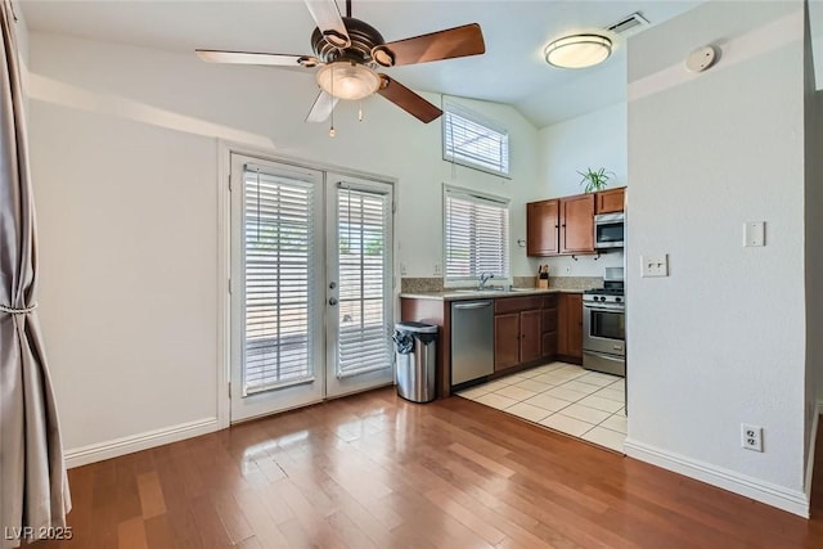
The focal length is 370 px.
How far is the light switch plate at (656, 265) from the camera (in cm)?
230.1
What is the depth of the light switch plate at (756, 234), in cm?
194.1
